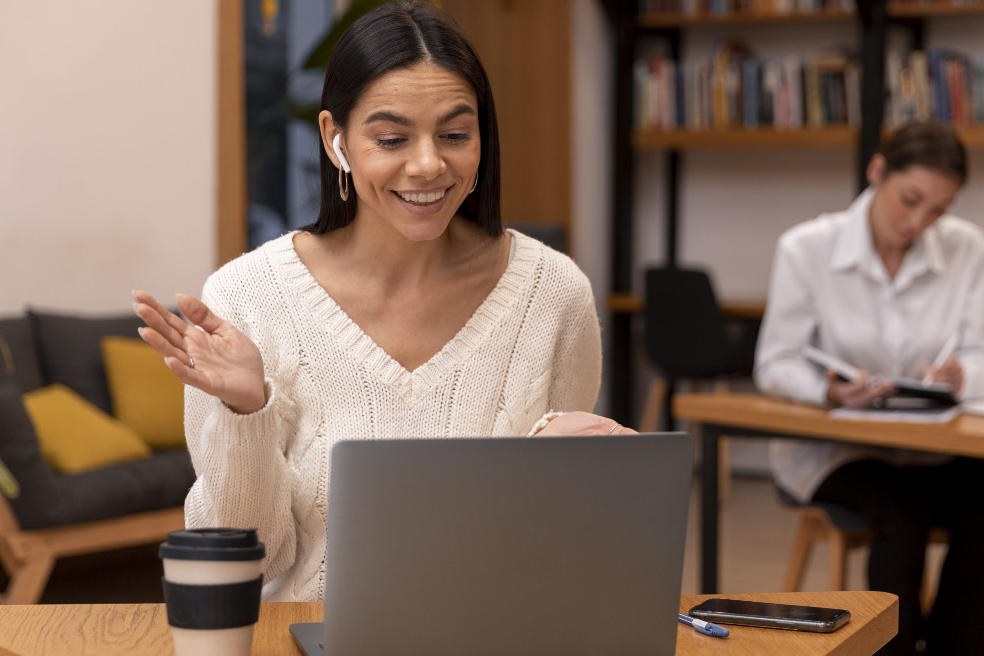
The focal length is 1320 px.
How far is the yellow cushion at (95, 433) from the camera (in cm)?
359.2
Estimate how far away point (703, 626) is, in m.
1.30
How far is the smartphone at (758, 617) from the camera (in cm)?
134.2
